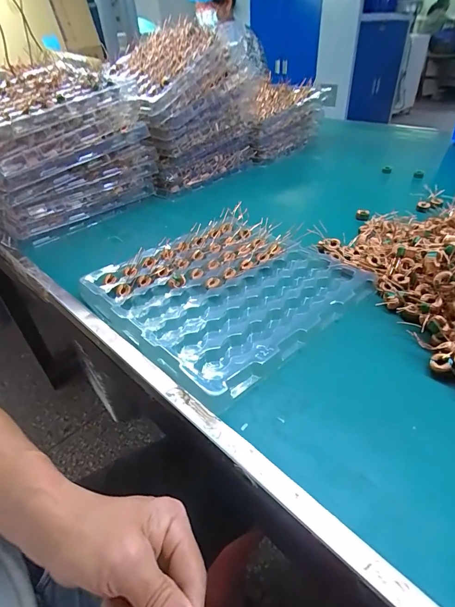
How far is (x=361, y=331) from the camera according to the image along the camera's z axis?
39.8 centimetres

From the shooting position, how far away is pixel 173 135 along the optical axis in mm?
725

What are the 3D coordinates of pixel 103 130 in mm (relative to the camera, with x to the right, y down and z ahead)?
(-227, -318, 629)

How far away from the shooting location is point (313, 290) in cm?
43.6

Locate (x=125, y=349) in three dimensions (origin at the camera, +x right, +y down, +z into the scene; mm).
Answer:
(-114, 52, 385)

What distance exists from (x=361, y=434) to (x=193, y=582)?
0.212m

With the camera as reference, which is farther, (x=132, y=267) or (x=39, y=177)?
(x=39, y=177)

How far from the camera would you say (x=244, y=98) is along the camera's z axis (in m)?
0.822

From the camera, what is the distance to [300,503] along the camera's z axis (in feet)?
0.816

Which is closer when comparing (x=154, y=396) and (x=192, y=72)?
(x=154, y=396)

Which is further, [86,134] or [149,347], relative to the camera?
[86,134]

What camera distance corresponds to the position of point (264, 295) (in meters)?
0.436

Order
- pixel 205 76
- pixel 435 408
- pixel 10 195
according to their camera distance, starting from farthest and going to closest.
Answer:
1. pixel 205 76
2. pixel 10 195
3. pixel 435 408

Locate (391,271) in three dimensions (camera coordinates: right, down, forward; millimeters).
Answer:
(213, -42, 444)

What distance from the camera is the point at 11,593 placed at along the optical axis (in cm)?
26.1

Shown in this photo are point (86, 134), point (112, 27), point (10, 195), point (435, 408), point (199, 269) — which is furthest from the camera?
point (112, 27)

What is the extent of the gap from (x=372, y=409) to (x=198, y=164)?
0.648 metres

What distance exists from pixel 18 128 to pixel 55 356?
2.760 feet

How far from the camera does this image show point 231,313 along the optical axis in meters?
0.405

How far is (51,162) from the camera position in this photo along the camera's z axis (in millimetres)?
572

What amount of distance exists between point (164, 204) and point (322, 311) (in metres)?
0.474

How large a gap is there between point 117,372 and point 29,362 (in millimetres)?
617

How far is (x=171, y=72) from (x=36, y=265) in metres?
0.468
